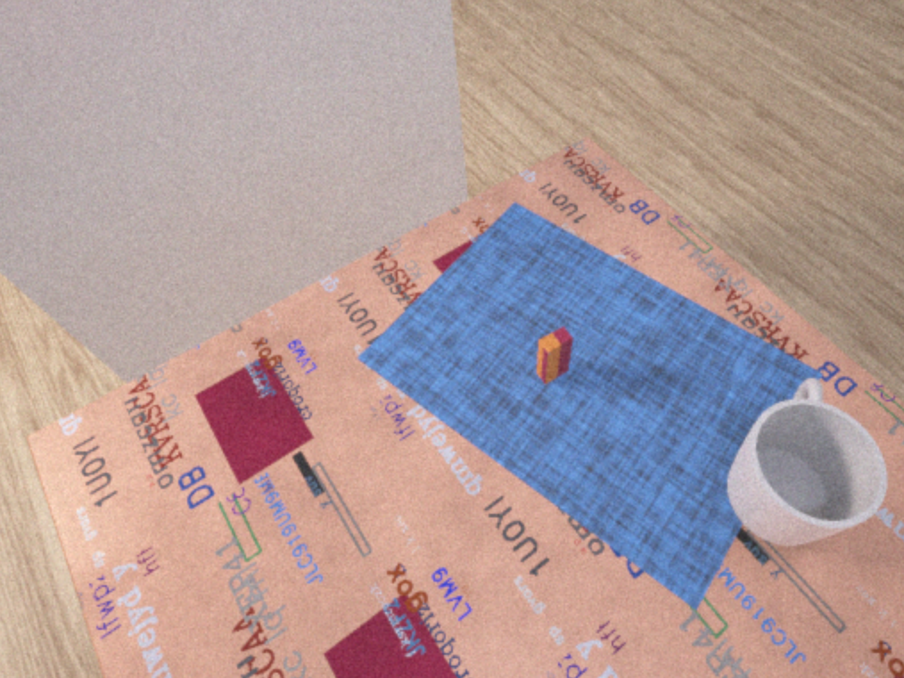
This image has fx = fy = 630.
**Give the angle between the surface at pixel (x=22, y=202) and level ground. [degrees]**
90 deg.

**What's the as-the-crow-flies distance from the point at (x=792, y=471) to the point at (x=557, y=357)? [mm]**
204 mm.

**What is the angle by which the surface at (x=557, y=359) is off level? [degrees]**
90 deg.

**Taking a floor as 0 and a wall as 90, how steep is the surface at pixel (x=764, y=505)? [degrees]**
87 deg.

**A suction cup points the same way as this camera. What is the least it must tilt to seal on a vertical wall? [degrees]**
59 deg.

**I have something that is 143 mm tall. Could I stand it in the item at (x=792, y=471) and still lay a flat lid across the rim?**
No.

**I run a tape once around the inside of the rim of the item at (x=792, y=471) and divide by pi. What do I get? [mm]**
81 mm.

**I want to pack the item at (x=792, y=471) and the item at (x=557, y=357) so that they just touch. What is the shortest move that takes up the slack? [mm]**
146 mm.

